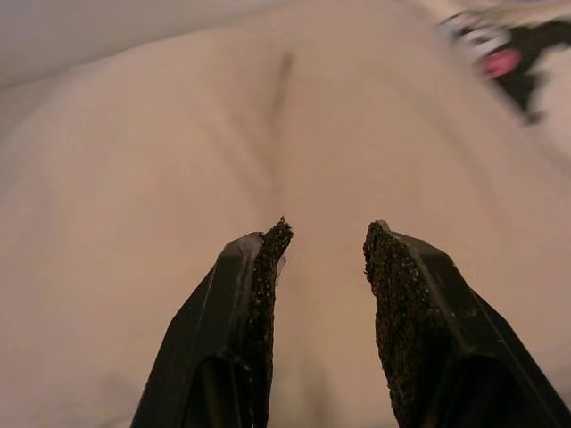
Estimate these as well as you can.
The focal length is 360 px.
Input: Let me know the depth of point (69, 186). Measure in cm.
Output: 29.3 cm
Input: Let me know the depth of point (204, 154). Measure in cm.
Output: 31.4 cm
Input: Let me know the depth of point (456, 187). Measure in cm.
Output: 39.6 cm
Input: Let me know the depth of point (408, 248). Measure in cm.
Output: 8.1 cm
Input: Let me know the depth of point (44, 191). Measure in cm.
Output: 29.6 cm
